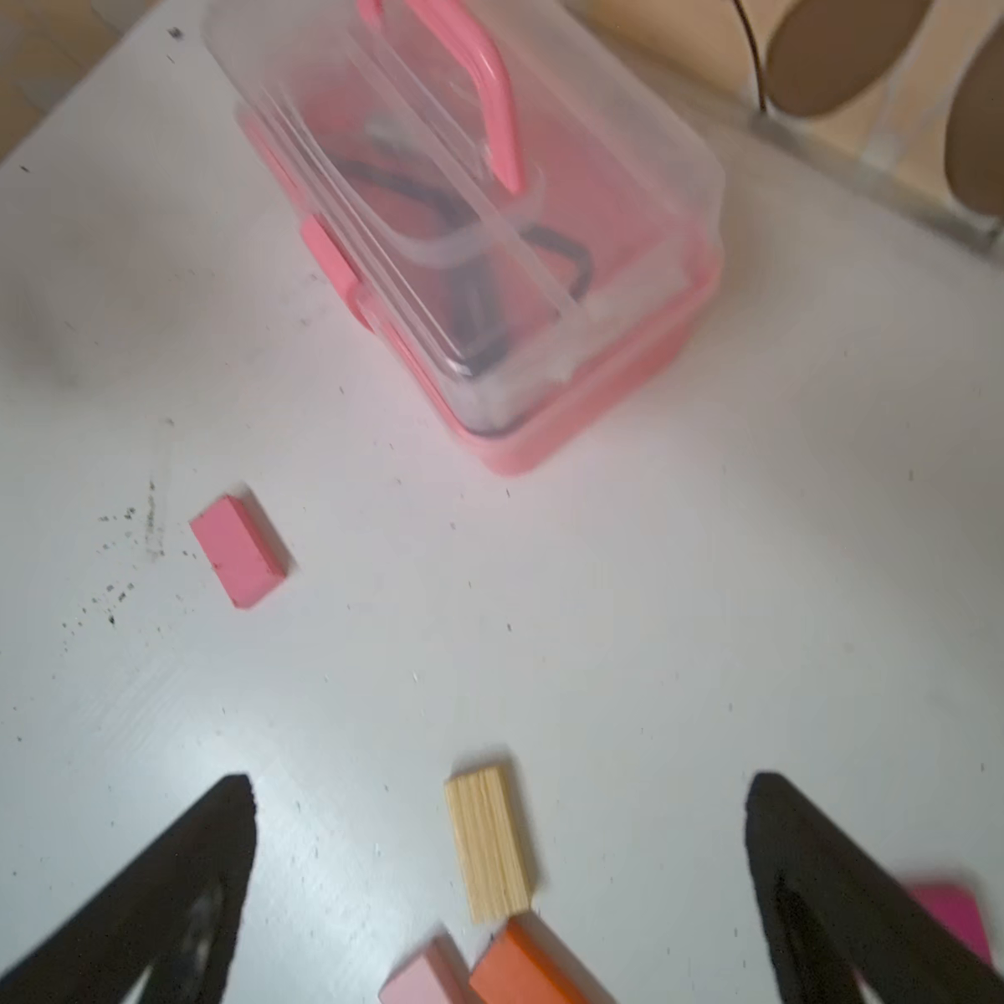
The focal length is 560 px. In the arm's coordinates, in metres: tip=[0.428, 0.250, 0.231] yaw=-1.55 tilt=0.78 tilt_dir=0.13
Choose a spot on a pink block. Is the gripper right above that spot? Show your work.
Pink block: pixel (242, 559)
Going straight down, the gripper lands at: (539, 729)
Offset right in the image ≈ -0.174 m
Offset up in the image ≈ 0.087 m
Image right, in the arm's axes = (cos(yaw), sin(yaw)) = (cos(-1.55), sin(-1.55)) = (0.021, -1.000)
Image up, in the arm's axes = (-sin(yaw), cos(yaw)) = (1.000, 0.021)
Move = offset right × image right + offset up × image up = -0.174 × (0.021, -1.000) + 0.087 × (1.000, 0.021) = (0.083, 0.176) m
New position = tip + move = (0.428, 0.250) + (0.083, 0.176) = (0.511, 0.426) m
Distance to move = √(0.083² + 0.176²) = 0.195 m
Lined up (within 0.02 m)? 0.195 ≥ 0.02, so no
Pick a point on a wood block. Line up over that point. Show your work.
Wood block: pixel (476, 792)
Going straight down, the gripper lands at: (539, 729)
Offset right in the image ≈ -0.034 m
Offset up in the image ≈ -0.029 m
Image right, in the arm's axes = (cos(yaw), sin(yaw)) = (cos(-1.55), sin(-1.55)) = (0.021, -1.000)
Image up, in the arm's axes = (-sin(yaw), cos(yaw)) = (1.000, 0.021)
Move = offset right × image right + offset up × image up = -0.034 × (0.021, -1.000) + (-0.029) × (1.000, 0.021) = (-0.030, 0.033) m
New position = tip + move = (0.428, 0.250) + (-0.030, 0.033) = (0.398, 0.283) m
Distance to move = √((-0.030)² + 0.033²) = 0.045 m
Lined up before moving (within 0.02 m)? 0.045 ≥ 0.02, so no
